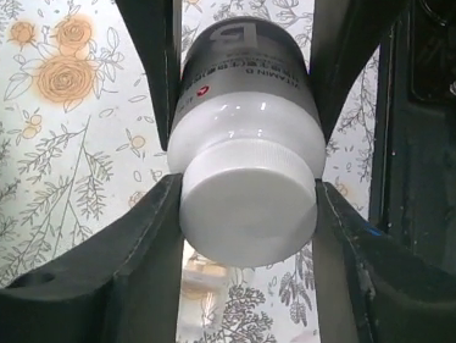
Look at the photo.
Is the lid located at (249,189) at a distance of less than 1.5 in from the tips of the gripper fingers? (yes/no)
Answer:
Yes
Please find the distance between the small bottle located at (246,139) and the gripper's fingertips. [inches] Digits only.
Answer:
1.0
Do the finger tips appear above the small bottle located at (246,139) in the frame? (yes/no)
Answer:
No
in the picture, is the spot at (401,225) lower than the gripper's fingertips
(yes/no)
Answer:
Yes
